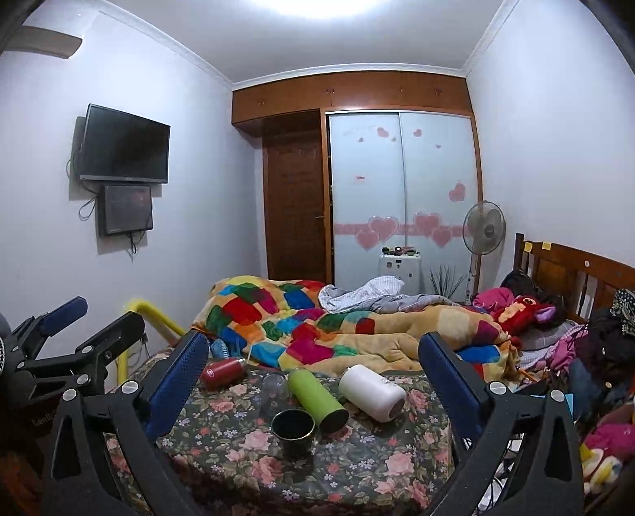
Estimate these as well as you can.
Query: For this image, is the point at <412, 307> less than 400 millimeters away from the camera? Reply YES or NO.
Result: NO.
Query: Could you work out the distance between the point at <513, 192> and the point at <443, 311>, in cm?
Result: 137.2 centimeters.
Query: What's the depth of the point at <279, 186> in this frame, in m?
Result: 3.032 meters.
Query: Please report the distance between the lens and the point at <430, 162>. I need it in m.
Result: 2.070 meters.
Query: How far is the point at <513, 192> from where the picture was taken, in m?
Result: 1.415 meters.
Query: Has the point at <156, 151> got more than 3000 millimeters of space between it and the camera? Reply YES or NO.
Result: NO.
